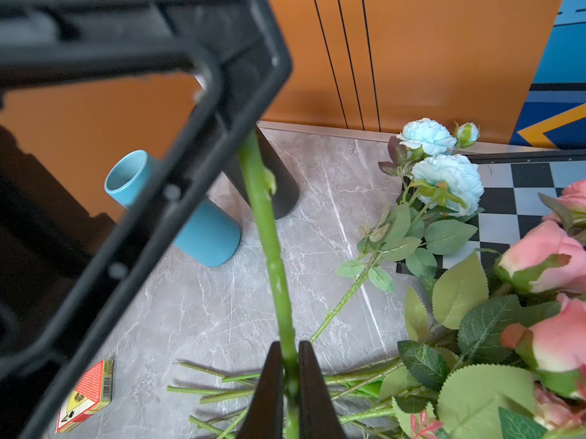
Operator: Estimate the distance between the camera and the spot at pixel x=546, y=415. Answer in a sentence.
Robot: It's about 0.162 metres away.
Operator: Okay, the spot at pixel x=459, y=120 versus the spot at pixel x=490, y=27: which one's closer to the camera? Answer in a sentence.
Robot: The spot at pixel x=490, y=27 is in front.
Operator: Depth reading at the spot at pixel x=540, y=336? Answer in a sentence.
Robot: The camera is 0.166 metres from the spot at pixel x=540, y=336.
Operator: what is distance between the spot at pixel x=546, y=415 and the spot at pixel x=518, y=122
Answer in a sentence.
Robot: It comes to 0.351 metres.
